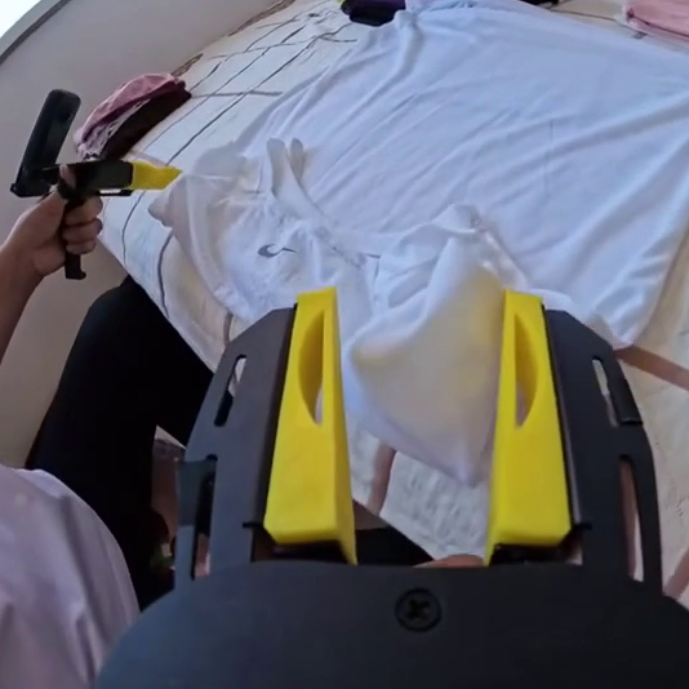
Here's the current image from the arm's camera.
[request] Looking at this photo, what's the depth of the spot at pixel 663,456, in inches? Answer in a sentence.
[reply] The estimated depth of the spot at pixel 663,456 from the camera is 4.6 inches.
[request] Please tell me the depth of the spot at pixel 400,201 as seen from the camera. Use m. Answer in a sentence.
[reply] In camera coordinates, the spot at pixel 400,201 has a depth of 0.244 meters.
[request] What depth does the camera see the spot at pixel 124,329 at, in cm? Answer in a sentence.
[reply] The z-distance from the camera to the spot at pixel 124,329 is 46.4 centimeters.
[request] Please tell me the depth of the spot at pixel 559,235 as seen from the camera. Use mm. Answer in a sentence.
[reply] The distance between the lens and the spot at pixel 559,235 is 184 millimeters.
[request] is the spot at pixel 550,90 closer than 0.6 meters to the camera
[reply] Yep.
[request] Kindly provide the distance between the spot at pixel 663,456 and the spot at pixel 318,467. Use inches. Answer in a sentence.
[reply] distance from the spot at pixel 663,456 to the spot at pixel 318,467 is roughly 6.3 inches
